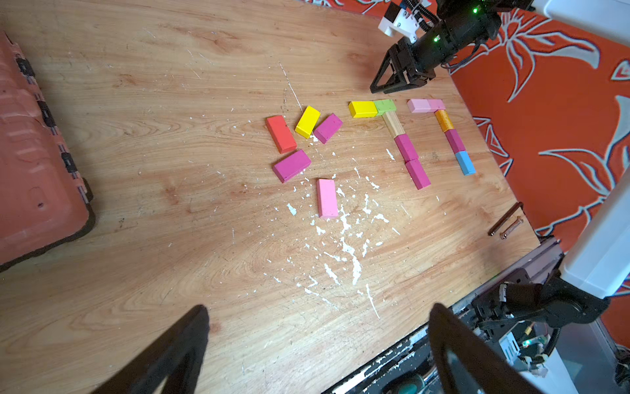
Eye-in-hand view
L/R offset from the jaws to the light pink block seen at (x=327, y=198) - Right by 16 mm
the yellow block seen at (x=362, y=109) lateral offset from jaws - Right by 93 mm
the yellow block seen at (x=362, y=109) axial distance ahead of gripper - 424 mm
